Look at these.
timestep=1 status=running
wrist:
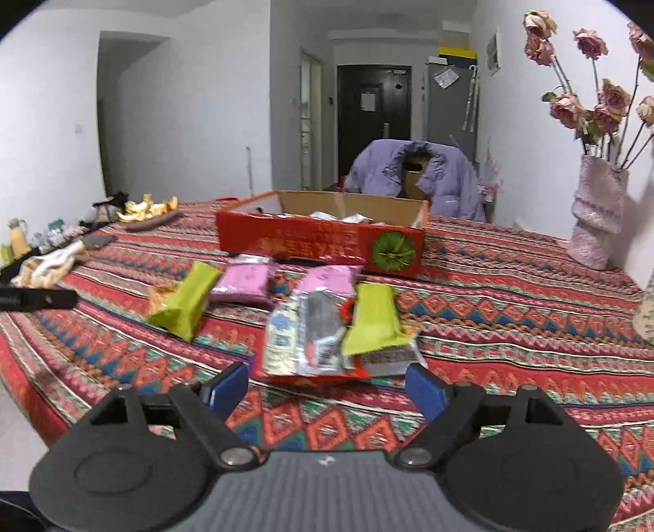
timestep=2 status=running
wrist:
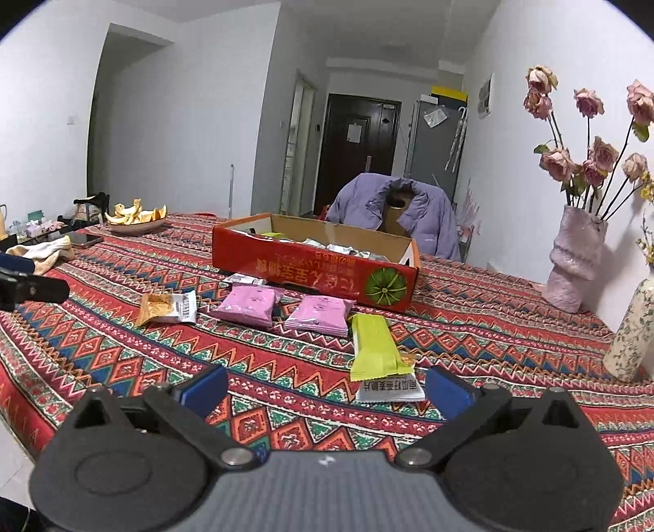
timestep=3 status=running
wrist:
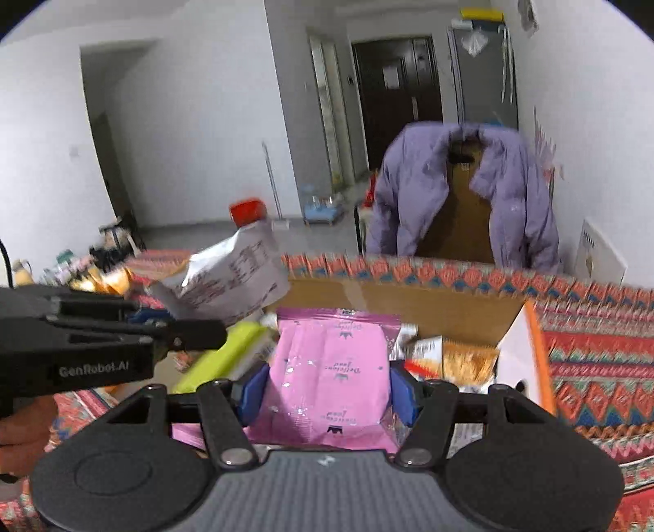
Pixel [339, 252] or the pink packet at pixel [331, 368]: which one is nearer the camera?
pink packet at pixel [331, 368]
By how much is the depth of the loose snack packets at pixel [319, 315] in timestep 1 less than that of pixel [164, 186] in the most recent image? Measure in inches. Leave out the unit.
112.4
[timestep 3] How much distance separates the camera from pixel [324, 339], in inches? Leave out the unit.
5.5
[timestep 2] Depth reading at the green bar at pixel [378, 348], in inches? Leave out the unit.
11.2
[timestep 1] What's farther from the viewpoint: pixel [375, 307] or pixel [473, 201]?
pixel [473, 201]
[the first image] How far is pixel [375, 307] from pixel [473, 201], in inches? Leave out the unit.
43.9
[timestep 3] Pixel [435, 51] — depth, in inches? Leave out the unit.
115.9
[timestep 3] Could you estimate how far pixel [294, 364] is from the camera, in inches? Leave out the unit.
5.1
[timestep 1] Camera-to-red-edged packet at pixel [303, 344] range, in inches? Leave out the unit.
9.9
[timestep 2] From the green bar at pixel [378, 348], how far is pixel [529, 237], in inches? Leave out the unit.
44.4
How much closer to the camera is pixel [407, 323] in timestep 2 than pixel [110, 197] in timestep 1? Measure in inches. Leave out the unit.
64.8
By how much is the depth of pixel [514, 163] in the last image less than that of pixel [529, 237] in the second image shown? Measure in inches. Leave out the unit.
12.0
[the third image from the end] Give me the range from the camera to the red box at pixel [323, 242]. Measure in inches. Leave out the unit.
16.5
